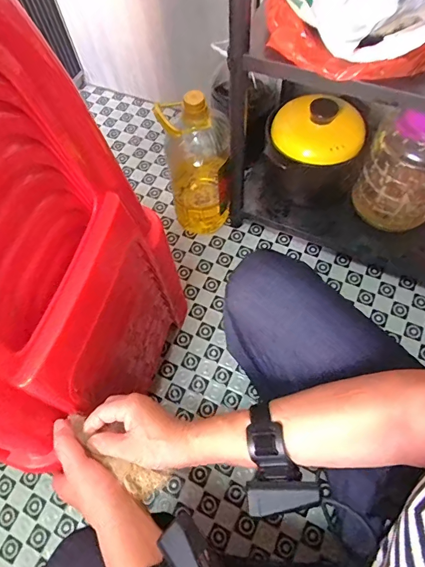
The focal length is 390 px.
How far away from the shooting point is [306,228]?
0.934m

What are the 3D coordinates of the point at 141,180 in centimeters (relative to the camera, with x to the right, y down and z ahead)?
(-19.9, -28.9, 108.6)

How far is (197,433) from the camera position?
1.330 feet

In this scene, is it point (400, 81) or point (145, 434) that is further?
point (400, 81)

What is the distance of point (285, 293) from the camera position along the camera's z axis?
1.419 ft

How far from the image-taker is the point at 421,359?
84.9 cm

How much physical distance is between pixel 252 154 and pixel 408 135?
411 mm

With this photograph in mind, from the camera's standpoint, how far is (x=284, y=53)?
0.534 meters

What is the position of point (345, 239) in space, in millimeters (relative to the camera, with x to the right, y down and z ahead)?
(310, -104, 921)

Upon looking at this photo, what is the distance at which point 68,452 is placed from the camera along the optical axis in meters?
0.419

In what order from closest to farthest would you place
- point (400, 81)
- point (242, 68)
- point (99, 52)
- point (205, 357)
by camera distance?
point (400, 81) < point (242, 68) < point (205, 357) < point (99, 52)

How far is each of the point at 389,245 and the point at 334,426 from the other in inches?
25.78

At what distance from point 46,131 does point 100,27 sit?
3.056 ft

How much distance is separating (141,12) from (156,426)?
3.343ft

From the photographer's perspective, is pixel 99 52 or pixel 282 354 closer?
pixel 282 354

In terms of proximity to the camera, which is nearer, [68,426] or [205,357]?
[68,426]

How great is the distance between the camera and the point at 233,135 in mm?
746

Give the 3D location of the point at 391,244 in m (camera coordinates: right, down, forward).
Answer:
(0.409, -0.089, 0.901)

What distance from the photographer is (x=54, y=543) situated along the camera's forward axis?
0.736 meters

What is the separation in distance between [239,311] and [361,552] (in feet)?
0.858

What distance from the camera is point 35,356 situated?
15.47 inches

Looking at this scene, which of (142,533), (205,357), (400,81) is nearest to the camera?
(142,533)
